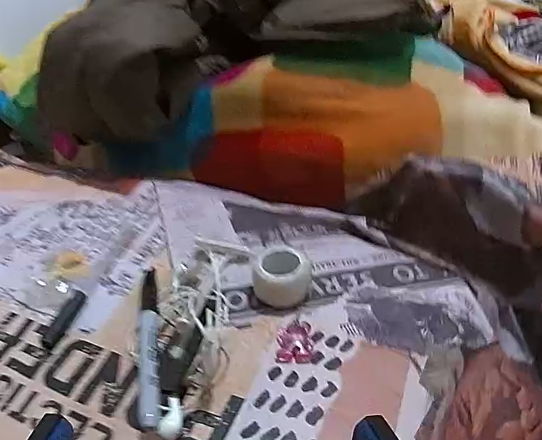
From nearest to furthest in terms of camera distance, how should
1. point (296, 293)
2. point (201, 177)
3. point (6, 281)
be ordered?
1. point (296, 293)
2. point (6, 281)
3. point (201, 177)

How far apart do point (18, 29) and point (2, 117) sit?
2.754 ft

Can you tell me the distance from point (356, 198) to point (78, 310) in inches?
10.44

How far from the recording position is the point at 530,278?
1.113ft

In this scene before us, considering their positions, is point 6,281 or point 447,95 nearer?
point 6,281

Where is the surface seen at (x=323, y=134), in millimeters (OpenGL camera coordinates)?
(53, 85, -428)

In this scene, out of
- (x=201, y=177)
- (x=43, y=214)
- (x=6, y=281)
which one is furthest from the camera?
(x=201, y=177)

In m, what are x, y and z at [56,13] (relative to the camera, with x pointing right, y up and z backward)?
(-0.751, 0.824, -1.387)

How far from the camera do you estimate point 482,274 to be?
365 mm

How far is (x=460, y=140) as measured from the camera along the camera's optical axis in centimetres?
38.9

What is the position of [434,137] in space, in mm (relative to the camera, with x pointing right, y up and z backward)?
(154, 82, -392)

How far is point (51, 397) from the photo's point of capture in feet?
0.726

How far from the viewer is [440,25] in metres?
0.534

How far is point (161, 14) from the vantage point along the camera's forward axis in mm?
402

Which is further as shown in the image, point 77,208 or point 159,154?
point 159,154

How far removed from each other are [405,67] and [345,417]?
1.285 feet

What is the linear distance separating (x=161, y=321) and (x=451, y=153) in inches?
11.62

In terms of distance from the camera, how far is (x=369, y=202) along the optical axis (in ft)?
1.335

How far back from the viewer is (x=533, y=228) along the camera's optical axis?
33.2 centimetres

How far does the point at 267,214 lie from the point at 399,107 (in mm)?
182

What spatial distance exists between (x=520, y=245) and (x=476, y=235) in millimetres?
42

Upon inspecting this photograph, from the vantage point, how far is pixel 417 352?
0.254m

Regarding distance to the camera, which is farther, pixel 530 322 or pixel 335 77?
pixel 335 77
